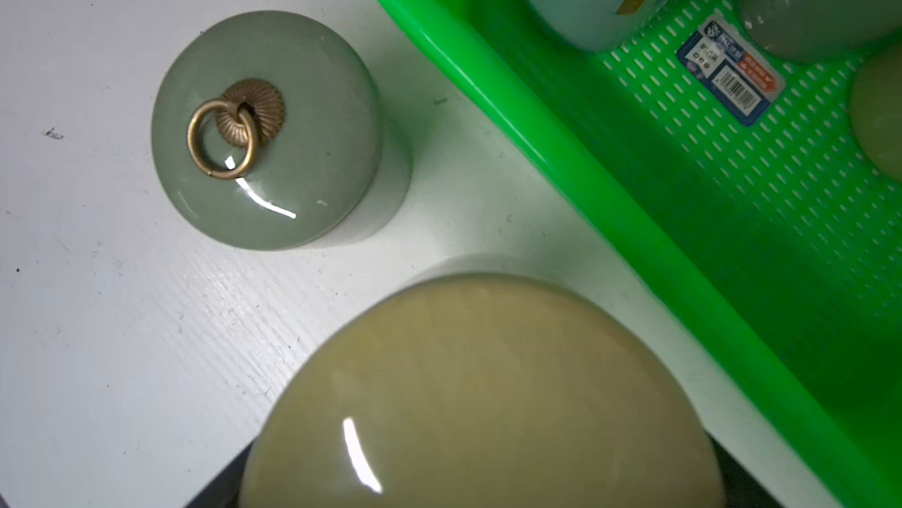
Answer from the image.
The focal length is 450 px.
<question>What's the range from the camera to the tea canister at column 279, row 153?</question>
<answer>14.6 cm</answer>
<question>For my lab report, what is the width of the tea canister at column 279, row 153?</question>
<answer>7.7 cm</answer>
